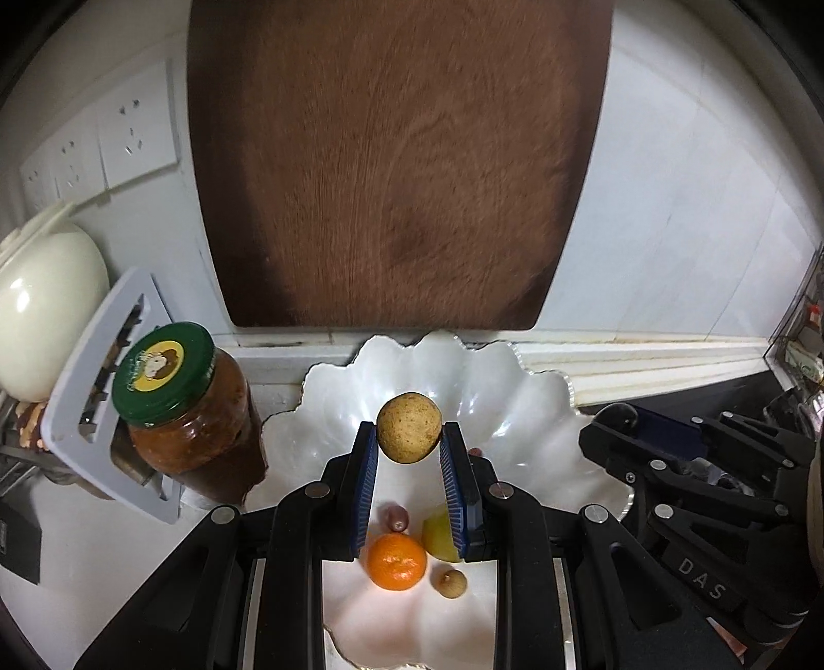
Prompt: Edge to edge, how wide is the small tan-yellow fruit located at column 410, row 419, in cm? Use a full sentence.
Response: Width-wise, the small tan-yellow fruit located at column 410, row 419 comes in at 2.3cm.

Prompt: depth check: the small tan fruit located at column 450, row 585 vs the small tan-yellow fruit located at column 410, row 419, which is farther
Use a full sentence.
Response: Comparing how far the small tan fruit located at column 450, row 585 and the small tan-yellow fruit located at column 410, row 419 are from the camera, the farther is the small tan fruit.

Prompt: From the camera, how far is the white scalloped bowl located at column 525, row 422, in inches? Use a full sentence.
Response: From where the picture was taken, the white scalloped bowl located at column 525, row 422 is about 11.1in away.

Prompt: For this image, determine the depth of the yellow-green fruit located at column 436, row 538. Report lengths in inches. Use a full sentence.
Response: The z-distance from the camera to the yellow-green fruit located at column 436, row 538 is 7.4in.

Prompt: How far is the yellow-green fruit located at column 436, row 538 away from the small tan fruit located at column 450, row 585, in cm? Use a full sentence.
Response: Going straight from the yellow-green fruit located at column 436, row 538 to the small tan fruit located at column 450, row 585 covers 4.2cm.

